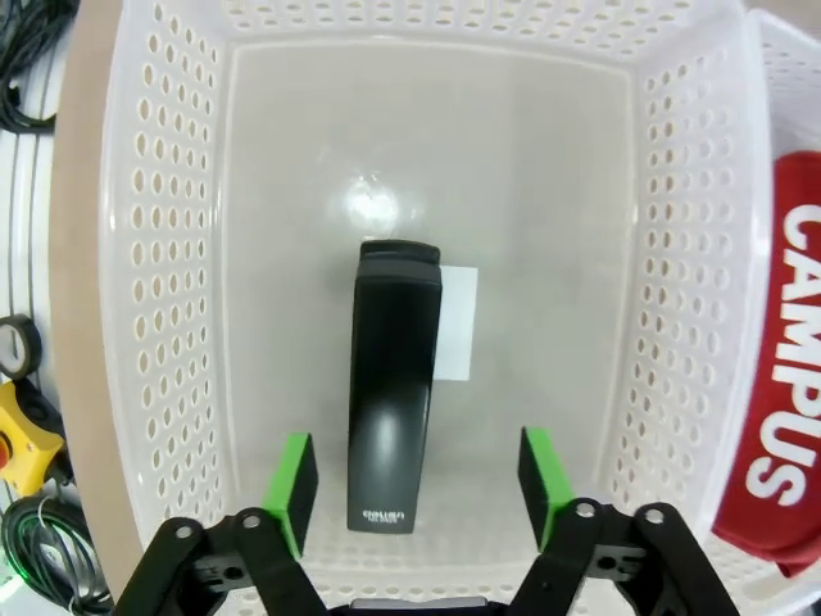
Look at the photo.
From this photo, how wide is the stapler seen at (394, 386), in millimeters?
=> 27 mm
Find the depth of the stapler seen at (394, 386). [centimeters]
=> 15.4 cm
